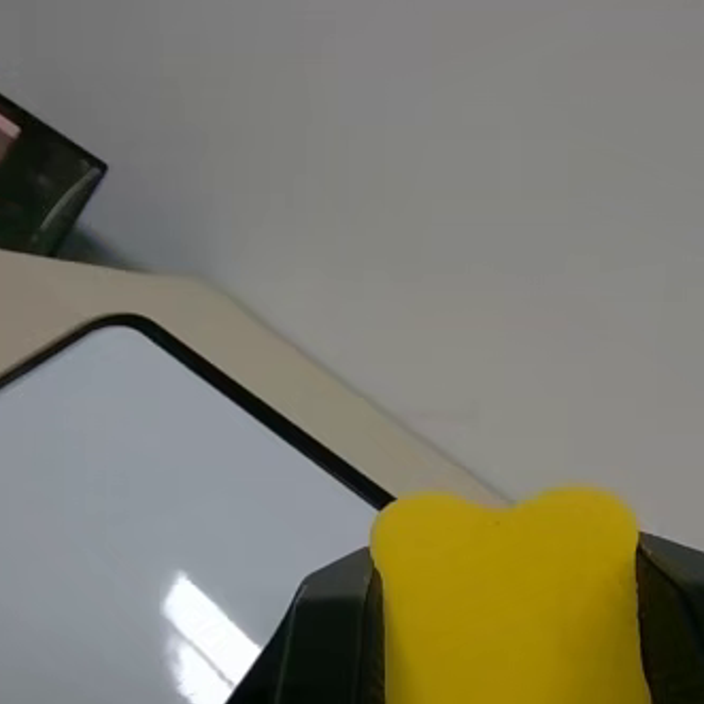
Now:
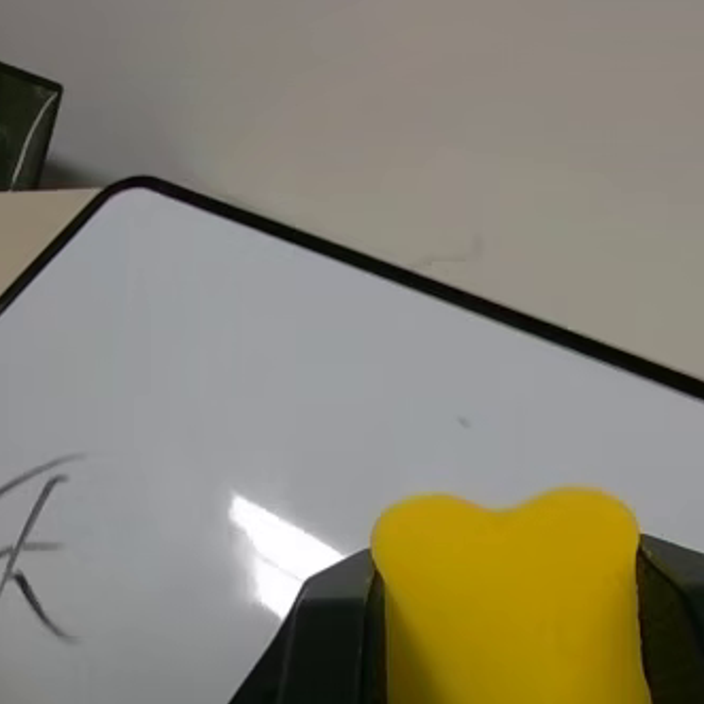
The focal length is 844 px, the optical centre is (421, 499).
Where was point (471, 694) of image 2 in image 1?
moved
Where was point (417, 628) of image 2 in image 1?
moved
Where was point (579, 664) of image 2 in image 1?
moved
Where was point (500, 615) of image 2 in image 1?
moved
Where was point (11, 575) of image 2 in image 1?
out of view
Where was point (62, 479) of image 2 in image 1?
out of view
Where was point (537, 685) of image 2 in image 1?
moved
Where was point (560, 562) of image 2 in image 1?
moved
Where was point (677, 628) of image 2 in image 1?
on the gripper
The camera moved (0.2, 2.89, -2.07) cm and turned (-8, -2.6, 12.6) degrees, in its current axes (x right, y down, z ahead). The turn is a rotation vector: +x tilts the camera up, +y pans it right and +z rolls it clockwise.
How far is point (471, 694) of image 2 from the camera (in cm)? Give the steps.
In image 1: it moved, so can't triangulate
Depth ≈ 9.0 cm
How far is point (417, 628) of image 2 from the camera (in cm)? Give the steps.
In image 1: it moved, so can't triangulate
Depth ≈ 9.3 cm
